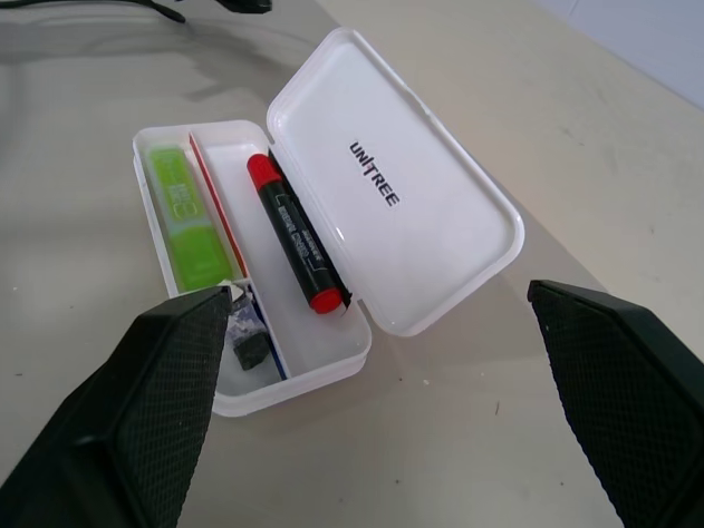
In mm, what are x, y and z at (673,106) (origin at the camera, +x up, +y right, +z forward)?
(198, 403, 551)

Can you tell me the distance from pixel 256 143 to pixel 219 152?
27 mm

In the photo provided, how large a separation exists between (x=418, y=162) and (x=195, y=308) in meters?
0.17

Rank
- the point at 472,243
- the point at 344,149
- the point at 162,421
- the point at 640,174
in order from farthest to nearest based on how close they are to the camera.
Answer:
the point at 640,174
the point at 344,149
the point at 472,243
the point at 162,421

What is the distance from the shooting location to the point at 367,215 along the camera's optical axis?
0.817 feet

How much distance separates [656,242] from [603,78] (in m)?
0.32

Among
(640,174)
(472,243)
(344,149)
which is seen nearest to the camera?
(472,243)

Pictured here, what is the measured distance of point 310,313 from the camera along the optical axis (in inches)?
9.52

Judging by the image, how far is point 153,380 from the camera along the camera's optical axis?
0.06 metres

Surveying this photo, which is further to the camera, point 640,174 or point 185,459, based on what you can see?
point 640,174

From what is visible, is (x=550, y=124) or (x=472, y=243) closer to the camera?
(x=472, y=243)

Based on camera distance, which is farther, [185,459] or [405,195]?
[405,195]

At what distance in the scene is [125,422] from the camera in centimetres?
5.6

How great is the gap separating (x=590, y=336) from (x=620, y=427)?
16 mm

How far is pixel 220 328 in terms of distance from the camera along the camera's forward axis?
0.10 meters

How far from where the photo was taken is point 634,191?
15.57 inches

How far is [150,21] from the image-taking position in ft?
1.30

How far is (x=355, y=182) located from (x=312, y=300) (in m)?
0.08

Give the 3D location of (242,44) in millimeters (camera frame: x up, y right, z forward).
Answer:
(207, -102, 409)

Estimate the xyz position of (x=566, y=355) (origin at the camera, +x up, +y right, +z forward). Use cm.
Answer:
(-1.8, 4.3, 8.8)

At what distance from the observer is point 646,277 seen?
1.035ft

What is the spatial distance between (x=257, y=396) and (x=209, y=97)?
25.8cm

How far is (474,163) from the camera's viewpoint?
196 mm
